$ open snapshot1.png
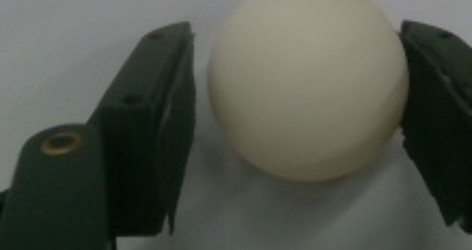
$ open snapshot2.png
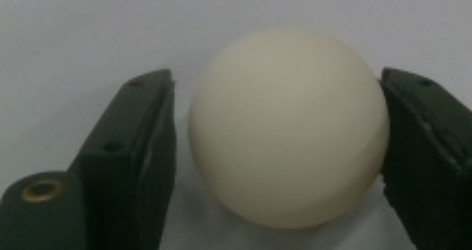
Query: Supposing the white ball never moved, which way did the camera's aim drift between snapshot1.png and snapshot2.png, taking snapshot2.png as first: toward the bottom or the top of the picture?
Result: the bottom
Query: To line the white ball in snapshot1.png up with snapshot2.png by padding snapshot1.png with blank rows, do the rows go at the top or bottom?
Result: top
